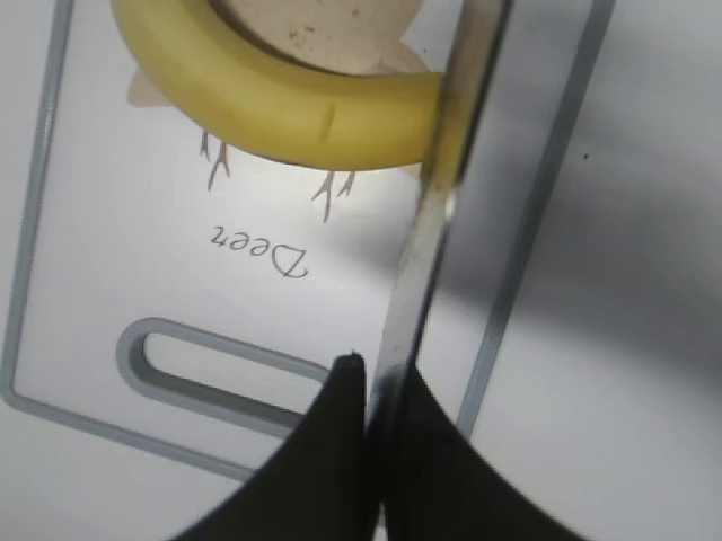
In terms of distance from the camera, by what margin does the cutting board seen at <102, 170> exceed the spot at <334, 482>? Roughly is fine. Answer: The gap is 6 inches.
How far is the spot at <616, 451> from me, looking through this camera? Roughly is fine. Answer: Maybe 9 inches.
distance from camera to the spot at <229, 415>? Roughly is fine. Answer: 10 inches or so.
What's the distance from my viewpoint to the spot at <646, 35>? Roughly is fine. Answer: Around 8 inches.
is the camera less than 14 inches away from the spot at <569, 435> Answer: Yes.
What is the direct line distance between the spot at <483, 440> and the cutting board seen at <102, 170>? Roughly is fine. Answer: approx 8 inches
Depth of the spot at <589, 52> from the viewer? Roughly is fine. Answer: It's roughly 8 inches from the lens.
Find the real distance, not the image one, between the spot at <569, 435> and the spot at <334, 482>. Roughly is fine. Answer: About 8 inches apart.
